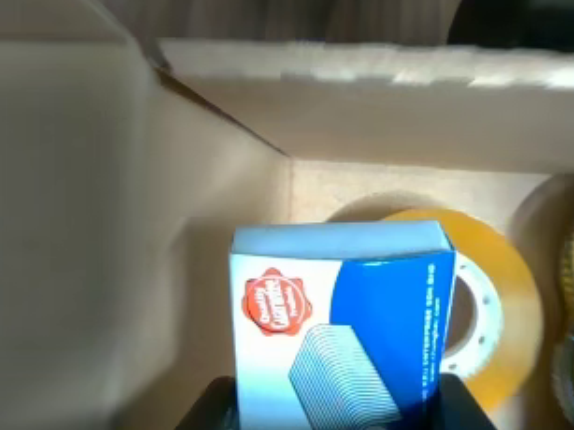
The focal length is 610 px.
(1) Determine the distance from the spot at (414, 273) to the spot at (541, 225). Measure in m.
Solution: 0.106 m.
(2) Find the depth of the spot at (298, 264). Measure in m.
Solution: 0.075 m.
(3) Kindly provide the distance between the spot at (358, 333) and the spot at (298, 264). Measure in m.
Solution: 0.012 m.
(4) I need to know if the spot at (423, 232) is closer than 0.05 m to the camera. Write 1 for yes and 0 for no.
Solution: 0
